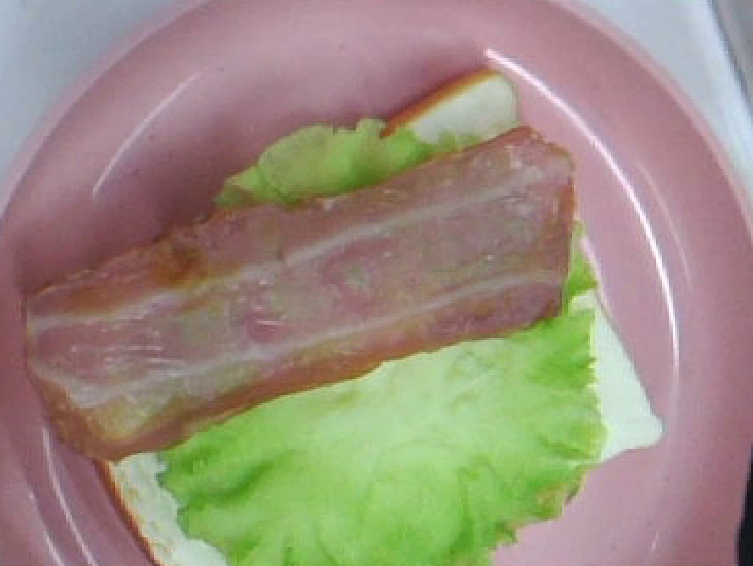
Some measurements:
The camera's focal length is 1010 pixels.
(1) For alignment with the bacon strip at (260, 303), would you move the gripper left or right?
Solution: Left, that's it.
(2) Is the gap between the fingertips and the sandwich at (354, 375) smaller than 30 centimeters? Answer yes or no.
Solution: Yes.
